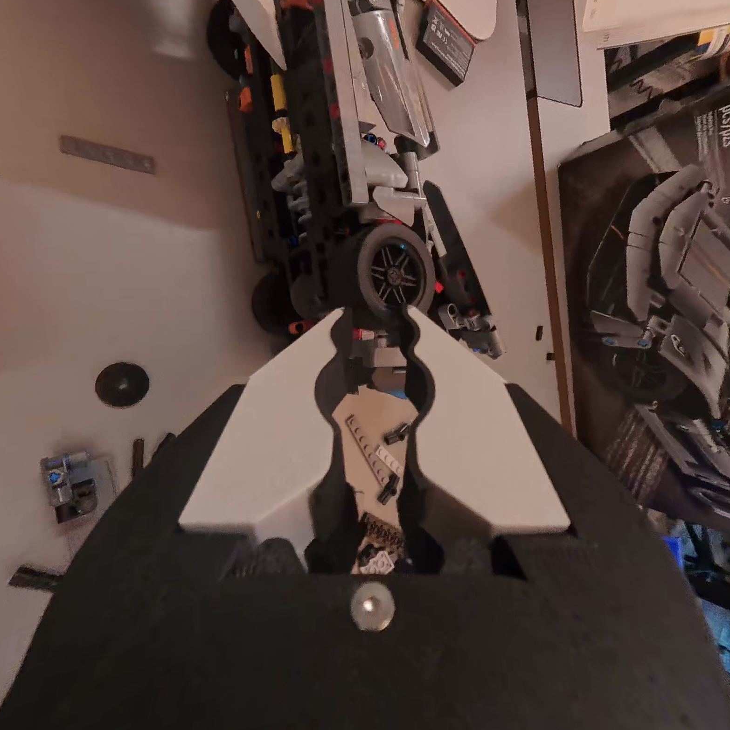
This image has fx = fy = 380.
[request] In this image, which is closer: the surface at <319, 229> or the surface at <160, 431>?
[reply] The closer one is the surface at <319, 229>.
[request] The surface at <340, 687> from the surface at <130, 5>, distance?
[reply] ~12.1 in
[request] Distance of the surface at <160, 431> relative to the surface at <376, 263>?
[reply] That's roughly 6.3 in.
